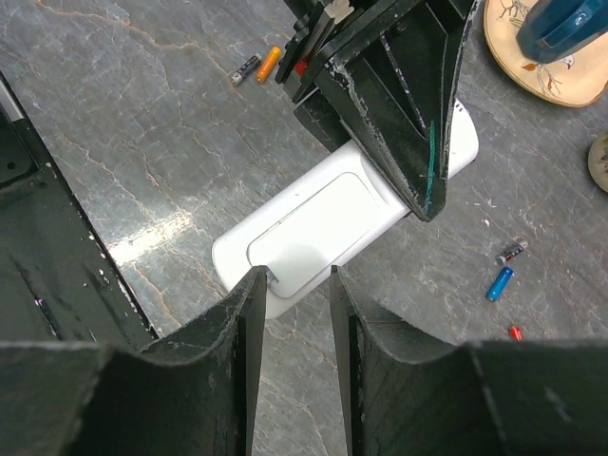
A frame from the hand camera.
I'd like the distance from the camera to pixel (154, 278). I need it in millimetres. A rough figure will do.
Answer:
325
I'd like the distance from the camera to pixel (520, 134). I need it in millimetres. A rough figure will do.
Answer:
457
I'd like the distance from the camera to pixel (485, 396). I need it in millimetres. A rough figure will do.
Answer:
38
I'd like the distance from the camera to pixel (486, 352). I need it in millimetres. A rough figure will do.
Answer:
38
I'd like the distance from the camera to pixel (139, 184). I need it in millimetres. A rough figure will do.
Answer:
339
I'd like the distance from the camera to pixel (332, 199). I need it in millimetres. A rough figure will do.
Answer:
173
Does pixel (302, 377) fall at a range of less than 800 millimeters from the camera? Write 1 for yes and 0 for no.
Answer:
1
